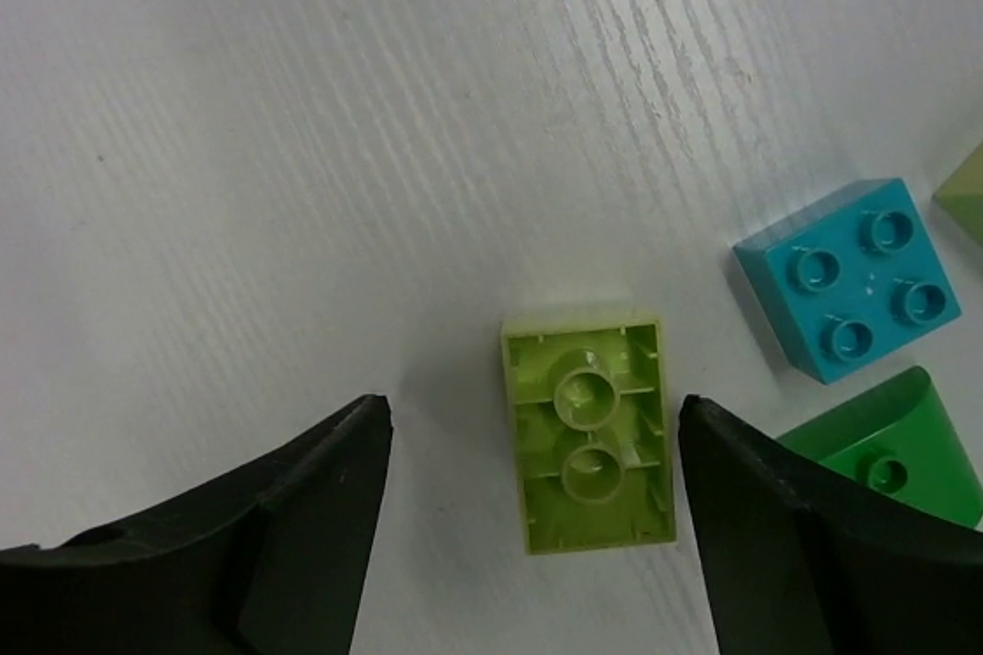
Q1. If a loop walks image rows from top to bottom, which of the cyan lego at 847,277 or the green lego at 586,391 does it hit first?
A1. the cyan lego

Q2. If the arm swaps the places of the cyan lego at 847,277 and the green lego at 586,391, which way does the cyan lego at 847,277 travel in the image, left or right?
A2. left

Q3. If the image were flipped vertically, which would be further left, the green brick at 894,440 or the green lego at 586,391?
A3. the green lego

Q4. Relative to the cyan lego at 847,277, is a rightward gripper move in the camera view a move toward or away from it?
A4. toward

